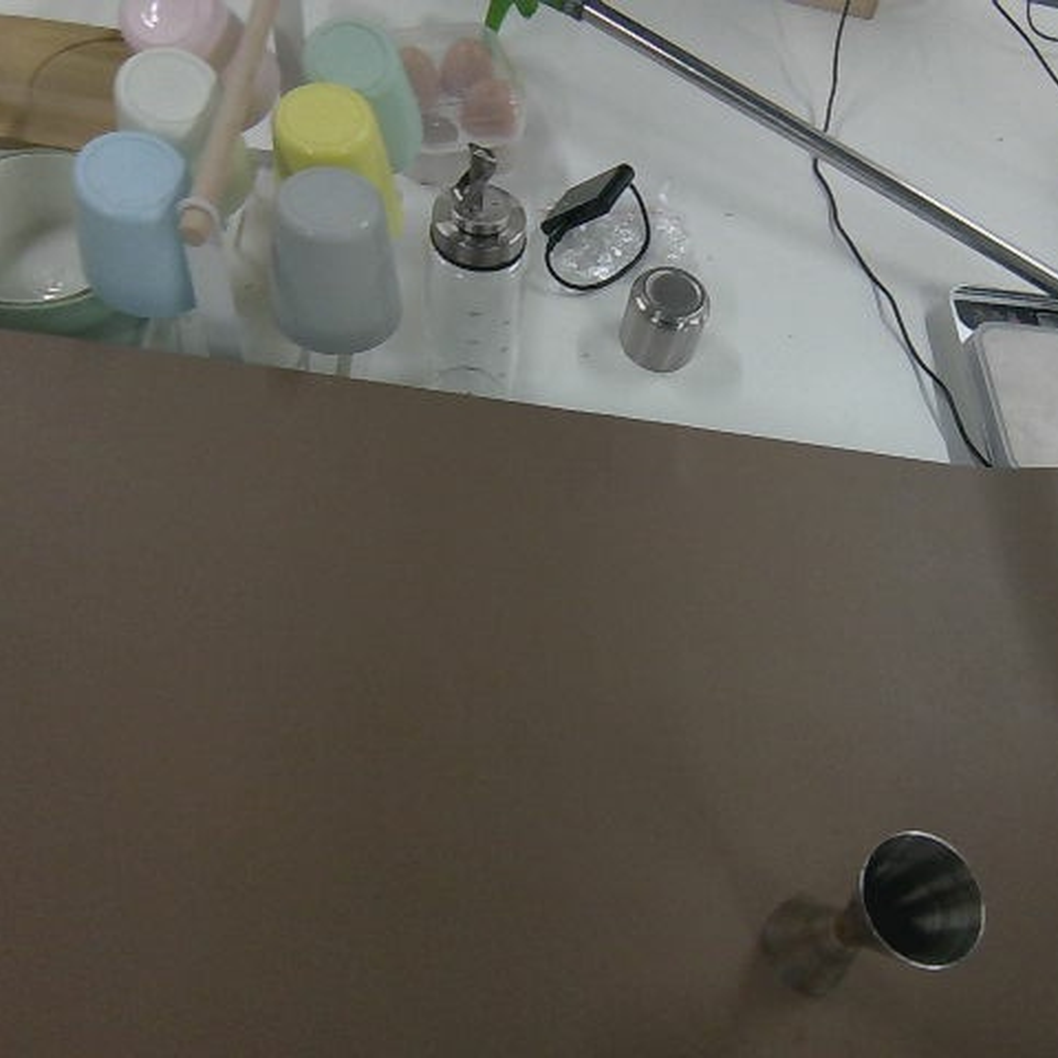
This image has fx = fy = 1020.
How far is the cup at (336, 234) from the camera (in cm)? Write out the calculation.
Actual size ≈ 10.0 cm
Edges: (336, 168), (336, 353)
Size in pixels = 353 − 168 = 185 px
Distance = focal length × actual size / size in pixels = 1020 × 10.0 / 185 = 55.1 cm
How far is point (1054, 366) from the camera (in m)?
0.770
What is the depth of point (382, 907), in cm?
43.5
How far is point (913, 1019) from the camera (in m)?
0.456
